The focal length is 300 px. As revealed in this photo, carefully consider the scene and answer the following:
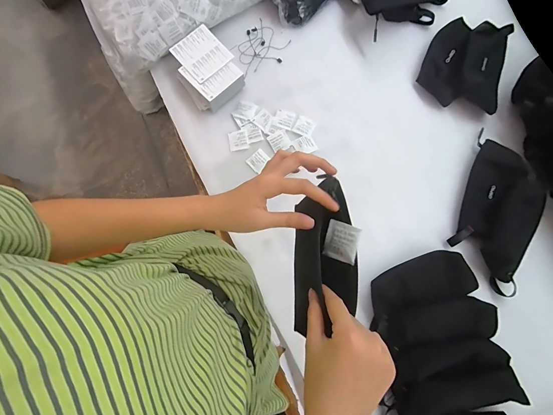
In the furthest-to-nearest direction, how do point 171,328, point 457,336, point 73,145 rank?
point 73,145
point 457,336
point 171,328

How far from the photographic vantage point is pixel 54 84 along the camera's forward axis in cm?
160.2

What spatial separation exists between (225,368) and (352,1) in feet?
2.508

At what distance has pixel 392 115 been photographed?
2.045 feet

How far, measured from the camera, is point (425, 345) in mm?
501

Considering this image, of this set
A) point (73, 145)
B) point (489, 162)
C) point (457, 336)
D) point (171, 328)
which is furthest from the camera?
point (73, 145)

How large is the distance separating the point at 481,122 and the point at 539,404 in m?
0.521

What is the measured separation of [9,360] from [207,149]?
0.486m

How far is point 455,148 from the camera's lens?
1.949 feet

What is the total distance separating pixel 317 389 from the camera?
10.28 inches

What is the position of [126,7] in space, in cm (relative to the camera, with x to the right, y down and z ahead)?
(-29.8, -39.9, 59.3)

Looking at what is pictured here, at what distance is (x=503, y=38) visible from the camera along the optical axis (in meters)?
0.620

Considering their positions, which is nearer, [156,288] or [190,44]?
[156,288]

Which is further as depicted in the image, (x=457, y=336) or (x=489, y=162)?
(x=489, y=162)

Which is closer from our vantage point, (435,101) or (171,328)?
(171,328)

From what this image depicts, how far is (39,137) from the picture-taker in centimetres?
153.4

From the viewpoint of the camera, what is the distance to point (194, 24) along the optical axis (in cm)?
60.9

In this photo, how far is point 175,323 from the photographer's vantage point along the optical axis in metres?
0.261

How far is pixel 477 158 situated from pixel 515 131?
0.362 ft

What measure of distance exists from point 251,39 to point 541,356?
83.0 centimetres

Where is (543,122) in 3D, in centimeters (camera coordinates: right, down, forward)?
(49.5, -15.9, 55.2)

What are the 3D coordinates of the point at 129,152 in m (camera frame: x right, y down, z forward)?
(-0.736, -0.274, 1.488)

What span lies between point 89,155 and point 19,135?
414mm
